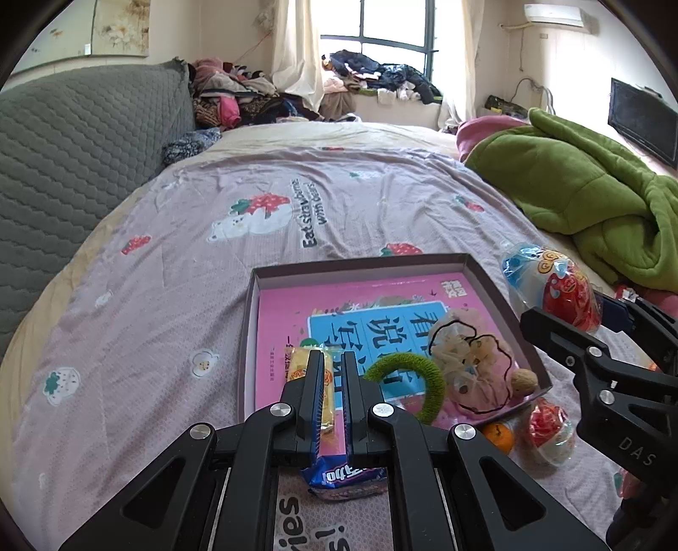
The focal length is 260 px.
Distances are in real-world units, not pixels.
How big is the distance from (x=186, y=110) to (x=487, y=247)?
5.162 feet

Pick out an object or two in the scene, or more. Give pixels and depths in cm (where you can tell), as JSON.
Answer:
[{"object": "pink book", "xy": [288, 313], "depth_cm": 29.5}, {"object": "blue snack packet", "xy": [345, 477], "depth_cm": 13.1}, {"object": "bed", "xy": [211, 296], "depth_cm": 30.7}, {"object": "pink net pouch", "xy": [474, 364]}, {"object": "shallow cardboard tray", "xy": [491, 284], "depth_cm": 29.5}, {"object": "green fuzzy ring", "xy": [413, 381]}]

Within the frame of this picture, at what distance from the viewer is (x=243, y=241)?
0.389 meters

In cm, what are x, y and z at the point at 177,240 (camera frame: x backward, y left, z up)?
(-39.3, 27.5, 8.9)

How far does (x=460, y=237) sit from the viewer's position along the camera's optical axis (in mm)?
419

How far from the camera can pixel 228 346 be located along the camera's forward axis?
25.7 centimetres

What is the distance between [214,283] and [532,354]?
0.400 metres

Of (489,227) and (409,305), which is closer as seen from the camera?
(409,305)

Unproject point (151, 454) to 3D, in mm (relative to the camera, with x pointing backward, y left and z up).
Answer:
(-159, 168, -150)

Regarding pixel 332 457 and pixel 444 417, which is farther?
pixel 444 417

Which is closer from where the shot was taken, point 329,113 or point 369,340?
point 369,340

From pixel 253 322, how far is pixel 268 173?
469 mm

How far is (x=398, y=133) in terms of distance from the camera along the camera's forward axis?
3.566 ft

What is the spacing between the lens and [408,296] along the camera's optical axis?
315 mm

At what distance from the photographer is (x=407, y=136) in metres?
1.042

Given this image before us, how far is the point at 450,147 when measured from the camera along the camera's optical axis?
3.196 feet

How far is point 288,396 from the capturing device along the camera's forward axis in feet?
0.295

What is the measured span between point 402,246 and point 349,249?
0.281 feet
